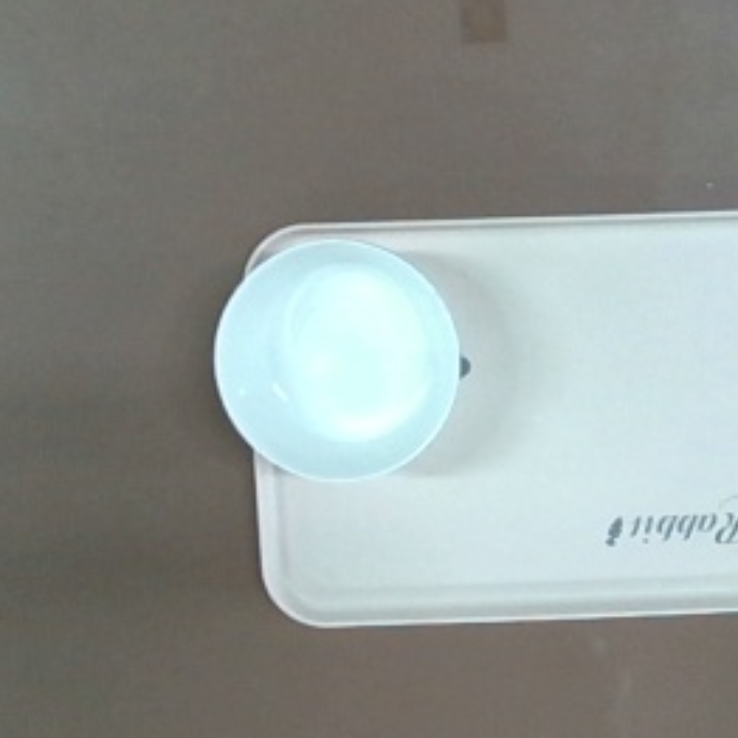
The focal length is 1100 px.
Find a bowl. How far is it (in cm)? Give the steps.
Location: (333, 350)
Endpoints: (215, 360), (460, 360)
Size in pixels = 460 - 215 = 245 px
True size: about 12.0 cm
Depth = focal length * true size / size in pixels = 1100 * 12.0 / 245 = 53.9 cm
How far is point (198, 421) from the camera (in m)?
0.590
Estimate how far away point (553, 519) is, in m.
0.600
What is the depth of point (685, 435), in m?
0.594
